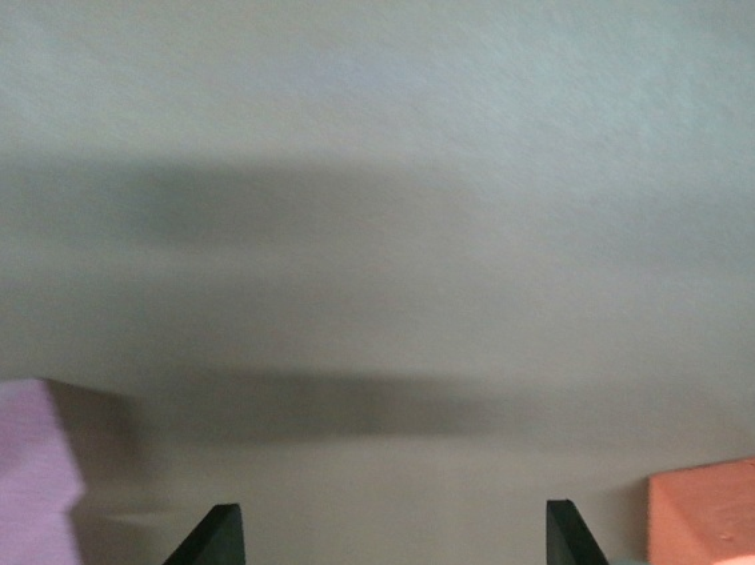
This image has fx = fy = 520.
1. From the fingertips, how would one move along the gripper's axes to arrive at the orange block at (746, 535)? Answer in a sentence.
Along the gripper's own axes, the orange block at (746, 535) is offset from the fingertips by 14.8cm to the right, 3.8cm down and 5.1cm forward.
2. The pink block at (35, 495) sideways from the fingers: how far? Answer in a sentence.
The off-center distance of the pink block at (35, 495) from the gripper centerline is 14.7cm to the left.
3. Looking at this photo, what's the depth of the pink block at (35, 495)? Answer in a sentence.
Seen from the camera, the pink block at (35, 495) lies at a depth of 20.5cm.
